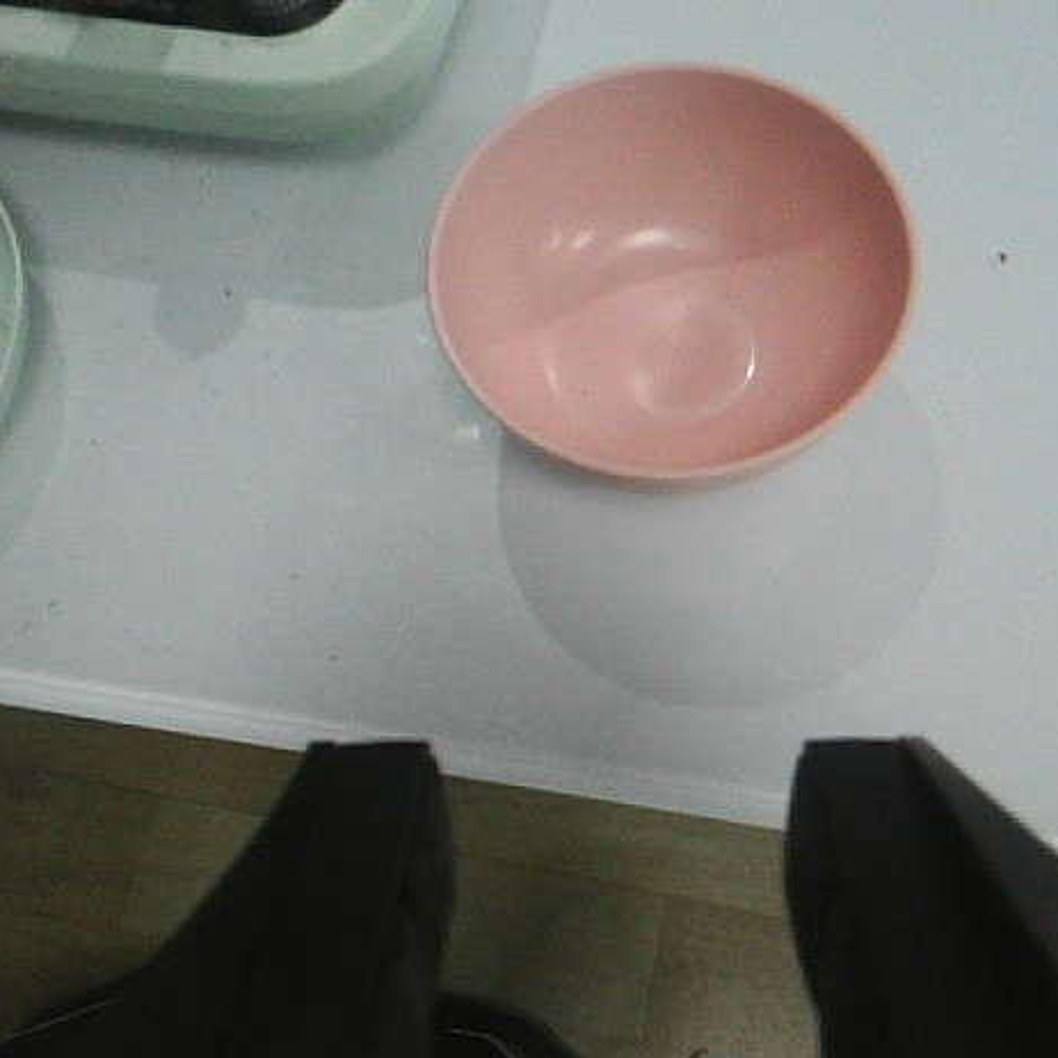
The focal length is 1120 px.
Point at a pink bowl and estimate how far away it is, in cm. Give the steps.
Location: (672, 263)
Edges: (528, 108), (812, 433)
Size in the image = sqrt((812 - 528)^2 + (433 - 108)^2) = 432 px
Actual size ≈ 12.9 cm
Distance from the camera = focal length * actual size / size in the image = 1120 * 12.9 / 432 = 33.4 cm
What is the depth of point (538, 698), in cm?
31.9
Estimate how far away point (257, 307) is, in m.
0.374
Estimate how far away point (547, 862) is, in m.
1.013
